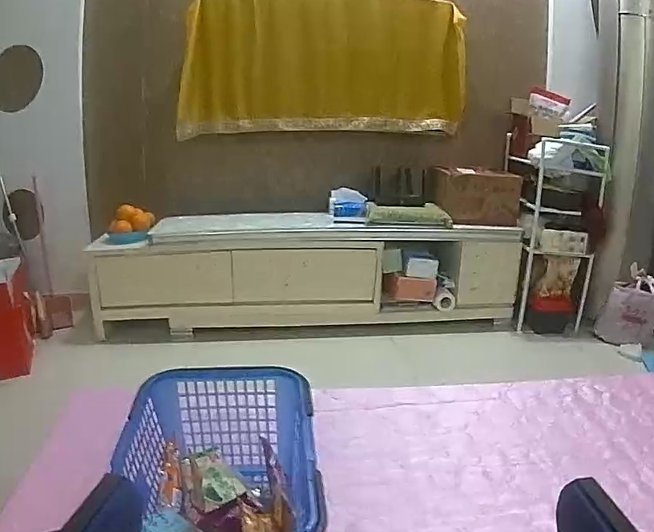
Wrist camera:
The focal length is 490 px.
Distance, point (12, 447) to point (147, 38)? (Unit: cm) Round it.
162 cm
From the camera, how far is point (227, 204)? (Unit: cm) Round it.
207 cm
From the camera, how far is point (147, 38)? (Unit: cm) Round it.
182 cm
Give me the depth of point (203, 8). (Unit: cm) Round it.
174 cm
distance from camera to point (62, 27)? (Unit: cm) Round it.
174 cm
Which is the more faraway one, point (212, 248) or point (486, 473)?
point (212, 248)
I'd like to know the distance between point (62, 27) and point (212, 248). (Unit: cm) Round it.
125 cm
